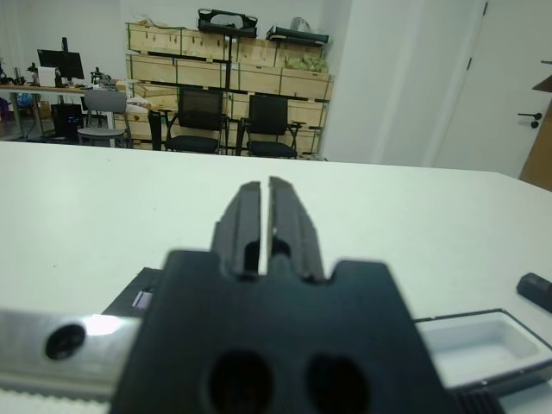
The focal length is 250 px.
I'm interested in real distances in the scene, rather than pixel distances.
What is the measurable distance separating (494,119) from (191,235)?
10.690 ft

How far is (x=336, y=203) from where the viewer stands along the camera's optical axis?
0.407m

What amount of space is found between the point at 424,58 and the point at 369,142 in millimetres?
1022

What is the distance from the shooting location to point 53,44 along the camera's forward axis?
2.912 meters

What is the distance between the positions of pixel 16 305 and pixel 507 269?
45.7 cm

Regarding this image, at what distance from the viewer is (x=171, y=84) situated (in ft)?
8.943

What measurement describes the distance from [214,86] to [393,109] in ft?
6.784

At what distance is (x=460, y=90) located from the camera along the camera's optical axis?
2.803m

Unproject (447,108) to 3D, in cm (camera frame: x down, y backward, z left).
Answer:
(-115.7, -292.1, -215.3)

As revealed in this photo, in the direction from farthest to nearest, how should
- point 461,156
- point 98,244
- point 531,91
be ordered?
point 461,156, point 531,91, point 98,244

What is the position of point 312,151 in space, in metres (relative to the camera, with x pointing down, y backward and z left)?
(-0.708, -3.159, -0.643)

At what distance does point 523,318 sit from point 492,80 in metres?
3.301

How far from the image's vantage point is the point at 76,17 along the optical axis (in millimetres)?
2835

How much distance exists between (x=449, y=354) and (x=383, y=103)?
130.24 inches

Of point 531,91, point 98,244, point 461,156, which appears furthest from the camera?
point 461,156

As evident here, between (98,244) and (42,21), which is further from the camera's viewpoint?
(42,21)

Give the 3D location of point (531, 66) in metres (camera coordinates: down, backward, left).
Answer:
(-1.206, -2.047, -2.307)

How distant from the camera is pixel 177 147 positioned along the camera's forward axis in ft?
7.832

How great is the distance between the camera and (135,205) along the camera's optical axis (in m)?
0.335

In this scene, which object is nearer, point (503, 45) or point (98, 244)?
point (98, 244)

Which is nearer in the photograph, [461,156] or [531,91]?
[531,91]

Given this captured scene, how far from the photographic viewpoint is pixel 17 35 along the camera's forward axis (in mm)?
2831

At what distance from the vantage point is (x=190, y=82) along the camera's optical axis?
273.5 centimetres
